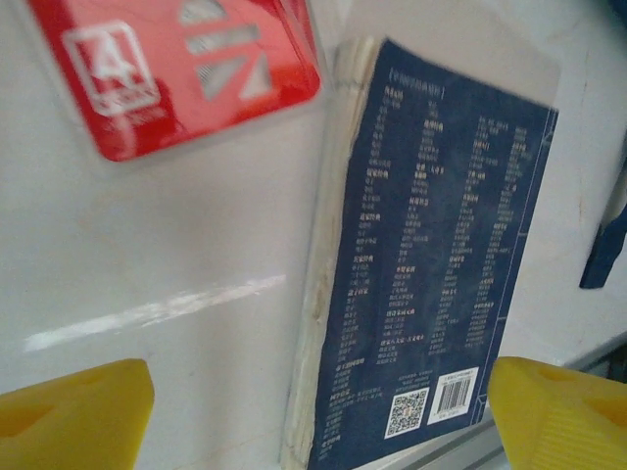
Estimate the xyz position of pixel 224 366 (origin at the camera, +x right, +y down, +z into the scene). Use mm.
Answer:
(-35, 52, 150)

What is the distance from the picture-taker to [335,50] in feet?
0.461

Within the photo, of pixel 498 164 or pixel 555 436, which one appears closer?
pixel 555 436

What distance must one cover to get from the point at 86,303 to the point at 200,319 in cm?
3.7

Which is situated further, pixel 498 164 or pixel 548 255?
pixel 548 255

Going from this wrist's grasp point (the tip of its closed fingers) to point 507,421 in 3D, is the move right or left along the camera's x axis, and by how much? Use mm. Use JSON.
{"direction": "right", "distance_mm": 40}

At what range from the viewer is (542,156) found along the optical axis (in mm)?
197

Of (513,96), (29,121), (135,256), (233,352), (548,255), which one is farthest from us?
(548,255)

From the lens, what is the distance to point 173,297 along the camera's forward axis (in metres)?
0.134

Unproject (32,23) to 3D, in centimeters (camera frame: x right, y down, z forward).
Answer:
(-7.3, -5.4, 9.9)

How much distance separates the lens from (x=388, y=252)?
15.8 cm

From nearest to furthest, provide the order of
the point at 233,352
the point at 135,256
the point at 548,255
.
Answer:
the point at 135,256 → the point at 233,352 → the point at 548,255

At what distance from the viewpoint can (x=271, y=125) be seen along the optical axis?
0.136m

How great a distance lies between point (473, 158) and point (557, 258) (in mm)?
118

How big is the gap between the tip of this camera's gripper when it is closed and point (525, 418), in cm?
4.4

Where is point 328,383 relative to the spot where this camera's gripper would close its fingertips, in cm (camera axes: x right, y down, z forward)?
(0.4, 2.8, 6.6)

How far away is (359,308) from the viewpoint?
157 millimetres

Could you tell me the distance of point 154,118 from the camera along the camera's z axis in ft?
0.372

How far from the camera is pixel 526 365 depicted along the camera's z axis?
83 millimetres

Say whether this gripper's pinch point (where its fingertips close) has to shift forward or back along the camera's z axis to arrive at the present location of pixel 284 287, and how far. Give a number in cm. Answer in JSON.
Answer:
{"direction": "forward", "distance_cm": 6.1}

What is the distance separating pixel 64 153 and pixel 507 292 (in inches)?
8.36

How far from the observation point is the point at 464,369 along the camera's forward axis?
208mm

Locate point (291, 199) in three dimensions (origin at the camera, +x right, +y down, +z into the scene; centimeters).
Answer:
(-0.9, -1.3, 14.6)

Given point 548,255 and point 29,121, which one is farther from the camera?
point 548,255

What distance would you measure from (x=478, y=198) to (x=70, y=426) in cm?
17.2

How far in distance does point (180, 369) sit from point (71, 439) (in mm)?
81
